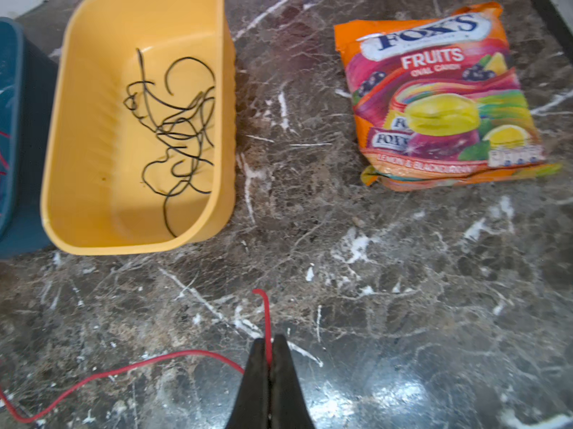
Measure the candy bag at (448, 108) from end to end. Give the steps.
Physical size ~ 13.5 cm
Endpoints: (436, 19), (459, 184)
Size in pixels = sqrt((459 - 436)**2 + (184 - 19)**2) = 167 px
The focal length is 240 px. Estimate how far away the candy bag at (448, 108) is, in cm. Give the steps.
Depth = focal length * physical size / size in pixels = 240 * 13.5 / 167 = 19.4 cm
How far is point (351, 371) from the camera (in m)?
0.193
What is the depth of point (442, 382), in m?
0.179
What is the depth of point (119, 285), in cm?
24.8
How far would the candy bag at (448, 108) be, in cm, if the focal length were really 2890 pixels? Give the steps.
Depth = focal length * physical size / size in pixels = 2890 * 13.5 / 167 = 233.6 cm
